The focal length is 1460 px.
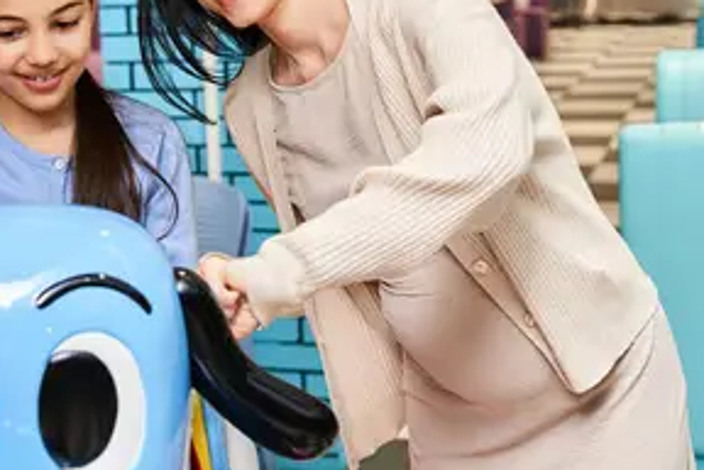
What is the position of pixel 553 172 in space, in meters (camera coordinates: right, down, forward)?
(0.20, -0.06, 1.46)

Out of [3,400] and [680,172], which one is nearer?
[3,400]

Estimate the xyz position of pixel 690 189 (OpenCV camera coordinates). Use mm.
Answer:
(683, -93, 2992)

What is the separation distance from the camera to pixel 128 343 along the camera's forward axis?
1163 millimetres

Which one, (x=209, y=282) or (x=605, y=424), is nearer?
(x=209, y=282)

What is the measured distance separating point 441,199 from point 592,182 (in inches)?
200

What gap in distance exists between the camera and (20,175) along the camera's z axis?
1559mm

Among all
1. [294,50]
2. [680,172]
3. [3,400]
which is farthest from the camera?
[680,172]

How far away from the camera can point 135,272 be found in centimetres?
118

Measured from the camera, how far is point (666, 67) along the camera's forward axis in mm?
3338

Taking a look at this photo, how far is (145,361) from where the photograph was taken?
117 cm

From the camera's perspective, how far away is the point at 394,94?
4.62 feet

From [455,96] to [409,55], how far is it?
0.47 ft

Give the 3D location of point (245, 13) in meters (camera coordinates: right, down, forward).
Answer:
(-0.10, -0.21, 1.38)

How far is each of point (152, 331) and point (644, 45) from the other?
37.1ft

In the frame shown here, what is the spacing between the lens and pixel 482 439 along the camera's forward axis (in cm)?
162

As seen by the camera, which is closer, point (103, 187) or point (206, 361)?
point (206, 361)

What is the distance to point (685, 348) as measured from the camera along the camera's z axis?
3.04 meters

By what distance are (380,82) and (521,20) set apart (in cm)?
979

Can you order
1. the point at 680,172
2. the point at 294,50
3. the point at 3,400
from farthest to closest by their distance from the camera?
the point at 680,172
the point at 294,50
the point at 3,400

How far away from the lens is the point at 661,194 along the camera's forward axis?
9.87 ft

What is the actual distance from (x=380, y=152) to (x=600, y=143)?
5.72 m

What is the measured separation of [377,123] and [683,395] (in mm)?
504
